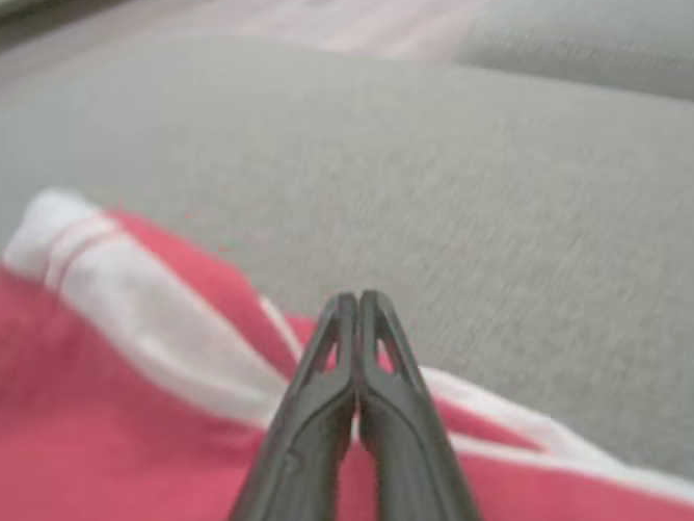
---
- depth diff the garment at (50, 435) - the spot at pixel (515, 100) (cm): -17
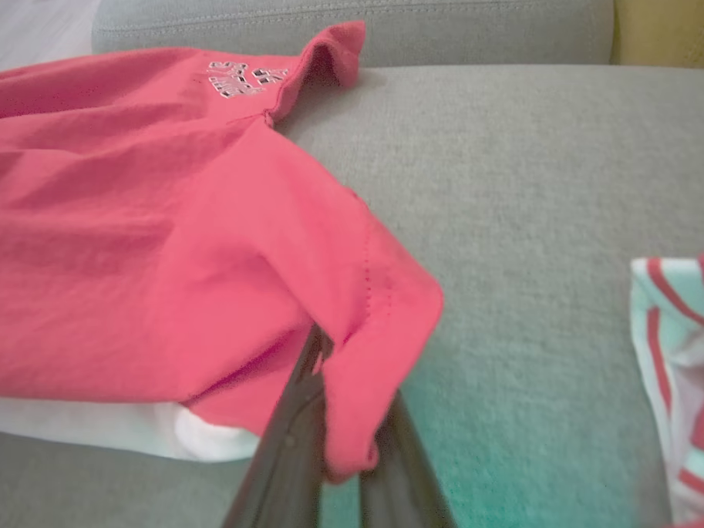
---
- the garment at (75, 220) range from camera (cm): 16
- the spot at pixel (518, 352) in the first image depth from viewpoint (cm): 15
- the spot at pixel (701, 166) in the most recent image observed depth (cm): 17
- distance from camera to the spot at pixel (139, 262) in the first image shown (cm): 11
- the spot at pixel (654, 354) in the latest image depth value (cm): 11
